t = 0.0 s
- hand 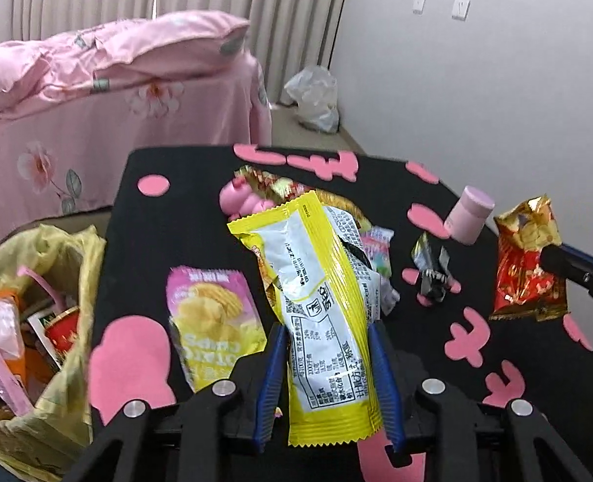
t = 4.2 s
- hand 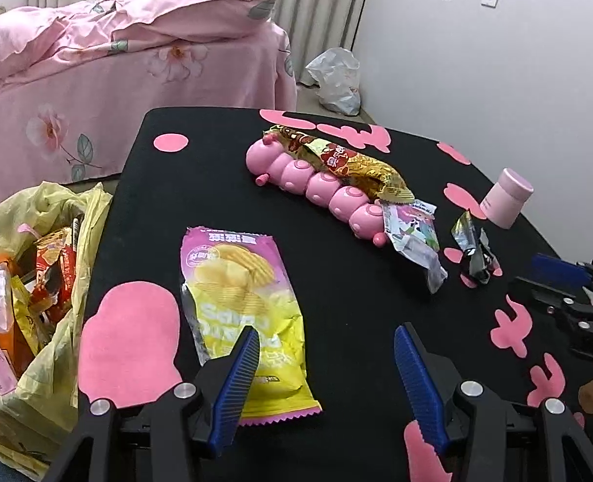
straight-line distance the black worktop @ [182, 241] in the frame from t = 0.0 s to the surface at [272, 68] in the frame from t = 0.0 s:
222.8 cm
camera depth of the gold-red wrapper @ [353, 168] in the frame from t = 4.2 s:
23.3 cm
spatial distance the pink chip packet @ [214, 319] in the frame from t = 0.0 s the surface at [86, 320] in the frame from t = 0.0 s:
10.8 cm
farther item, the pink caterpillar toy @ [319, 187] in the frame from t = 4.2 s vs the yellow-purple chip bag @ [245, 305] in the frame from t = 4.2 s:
The pink caterpillar toy
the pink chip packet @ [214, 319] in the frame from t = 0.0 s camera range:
18.4 cm
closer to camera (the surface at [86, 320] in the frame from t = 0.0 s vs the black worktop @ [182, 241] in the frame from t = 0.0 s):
The surface at [86, 320] in the frame from t = 0.0 s
